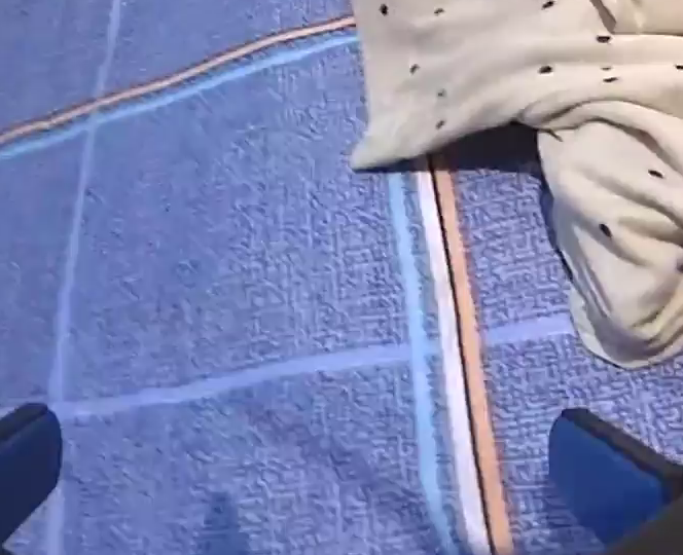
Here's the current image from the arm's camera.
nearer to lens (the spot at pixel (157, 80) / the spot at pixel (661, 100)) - the spot at pixel (661, 100)
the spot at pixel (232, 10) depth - 36.1 centimetres
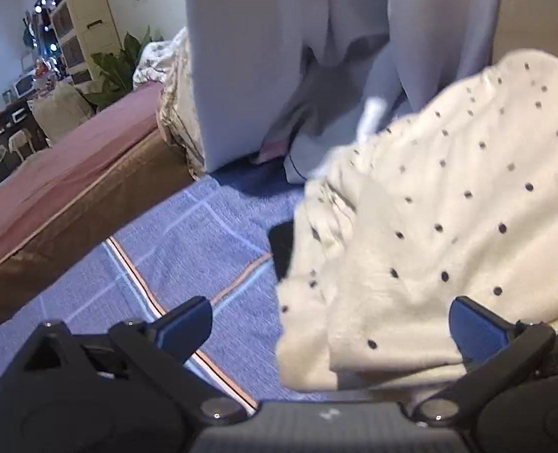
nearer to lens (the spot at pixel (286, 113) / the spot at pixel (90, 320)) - the spot at pixel (90, 320)
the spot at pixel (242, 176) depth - 55.9 centimetres
